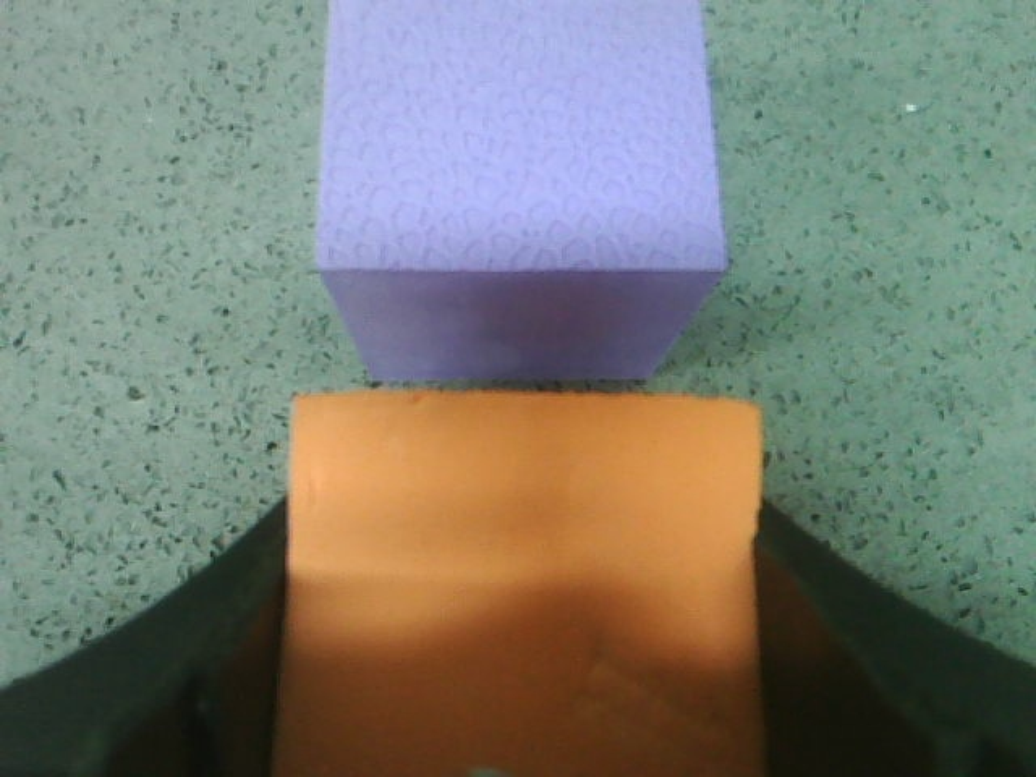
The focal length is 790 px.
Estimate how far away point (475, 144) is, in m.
0.121
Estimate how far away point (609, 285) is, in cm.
12.1
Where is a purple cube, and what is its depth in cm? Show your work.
Position in the image: (520, 225)
Edges: (321, 190), (717, 190)
Span in the image = 717 - 321 = 396 px
Physical span: about 5.9 cm
Distance from the camera = focal length * physical span / span in the image = 790 * 5.9 / 396 = 11.8 cm
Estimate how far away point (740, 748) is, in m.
0.092
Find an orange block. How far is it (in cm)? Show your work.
Position in the image: (523, 586)
Edges: (288, 584), (753, 584)
Span in the image = 753 - 288 = 465 px
Physical span: about 5.5 cm
Distance from the camera = focal length * physical span / span in the image = 790 * 5.5 / 465 = 9.3 cm
